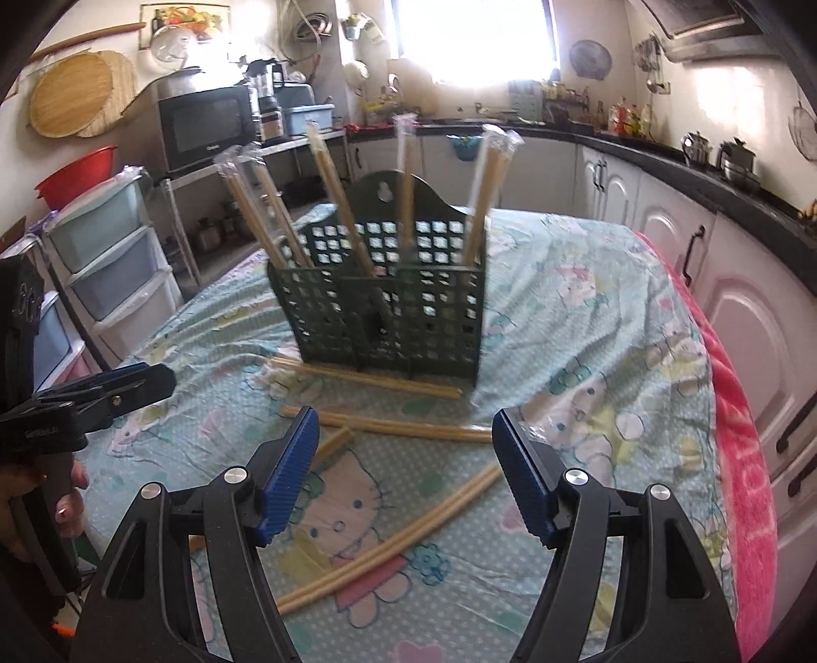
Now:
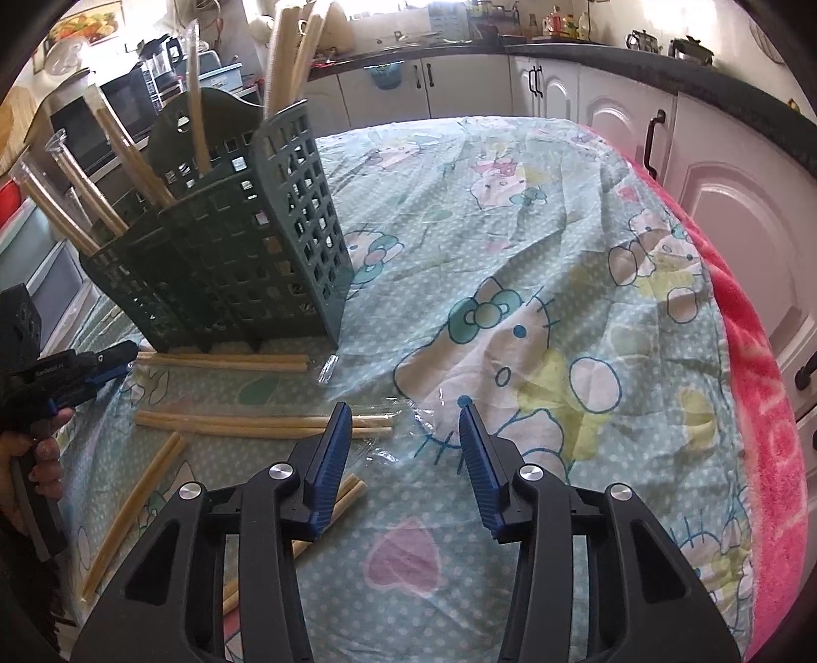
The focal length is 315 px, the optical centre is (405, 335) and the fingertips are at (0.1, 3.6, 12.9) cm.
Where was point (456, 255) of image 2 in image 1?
[551, 338]
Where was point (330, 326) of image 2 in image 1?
[478, 372]
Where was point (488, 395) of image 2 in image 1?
[572, 425]
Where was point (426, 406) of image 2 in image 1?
[539, 427]
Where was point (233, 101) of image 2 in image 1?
[433, 194]
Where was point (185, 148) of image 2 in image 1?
[377, 210]
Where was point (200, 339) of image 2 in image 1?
[361, 361]
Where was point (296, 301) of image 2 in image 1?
[462, 351]
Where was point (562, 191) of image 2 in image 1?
[619, 298]
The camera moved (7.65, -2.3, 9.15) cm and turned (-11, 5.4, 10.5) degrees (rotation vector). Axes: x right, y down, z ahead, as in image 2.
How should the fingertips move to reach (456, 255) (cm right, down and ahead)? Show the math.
Same point in image 1: (551, 338)
Lens distortion: too large to triangulate
Depth by eye ≈ 20.1 cm
Right of the camera ≈ 3.4 cm
Down from the camera ≈ -5.3 cm
Offset = (right, down, depth) - fingertips = (3.4, -5.3, 20.1) - (0.1, 3.6, 12.9) = (3.3, -8.9, 7.2) cm
Is that point where the fingertips would close? no
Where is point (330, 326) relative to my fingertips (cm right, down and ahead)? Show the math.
Same point in image 1: (478, 372)
Lens distortion: small
With the camera's turn undone = (478, 372) rotated by (11, -5.4, -10.5) degrees = (447, 300)
Shift in x = 447 - 330 = 117 px
Pixels from centre = 447 - 405 = 42 px
Depth = (focal length · move right - pixels from centre · move ahead) / shift = (315 · 7.65 - 42 · 9.15) / 117 = (2409.75 - 384.3) / 117 = 2025.45 / 117 = 17.3 cm
Right of the camera = (x - centre x) · depth / focal length = (330 - 405) · 17.3 / 315 = -4.1 cm
Down from the camera = (y - centre y) · depth / focal length = (326 - 335) · 17.3 / 315 = -0.5 cm
Offset = (right, down, depth) - fingertips = (-4.1, -0.5, 17.3) - (0.1, 3.6, 12.9) = (-4.2, -4.1, 4.4) cm
Is that point where the fingertips would close? no
